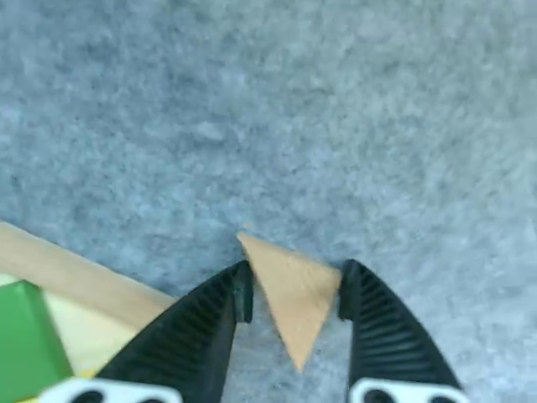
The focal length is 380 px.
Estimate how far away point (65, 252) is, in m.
0.117
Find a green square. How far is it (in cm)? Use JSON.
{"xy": [23, 346], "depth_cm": 11.3}
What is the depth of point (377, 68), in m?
0.112
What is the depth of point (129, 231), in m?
0.118
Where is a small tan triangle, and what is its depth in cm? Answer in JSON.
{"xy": [292, 306], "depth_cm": 11.2}
